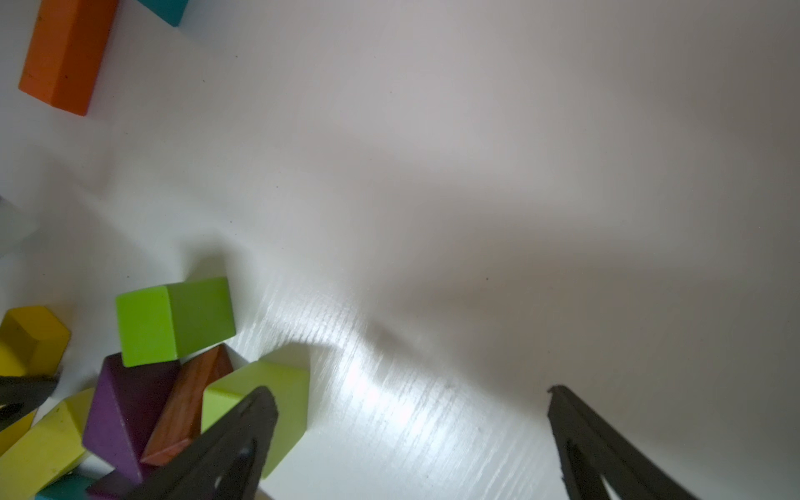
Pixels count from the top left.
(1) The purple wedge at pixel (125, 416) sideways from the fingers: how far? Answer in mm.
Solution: From here, 121 millimetres left.
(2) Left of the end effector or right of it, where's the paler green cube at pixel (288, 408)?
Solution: I'd say left.
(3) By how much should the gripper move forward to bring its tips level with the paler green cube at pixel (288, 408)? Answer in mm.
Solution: Estimated 15 millimetres.
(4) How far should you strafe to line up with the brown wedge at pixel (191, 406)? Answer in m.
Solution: My estimate is 0.09 metres left.
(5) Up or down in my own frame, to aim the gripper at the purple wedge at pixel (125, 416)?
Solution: Go down.
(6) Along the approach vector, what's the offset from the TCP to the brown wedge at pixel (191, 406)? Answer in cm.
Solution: Looks like 2 centimetres.
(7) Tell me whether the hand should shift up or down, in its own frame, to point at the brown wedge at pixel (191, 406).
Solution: Move the gripper down.
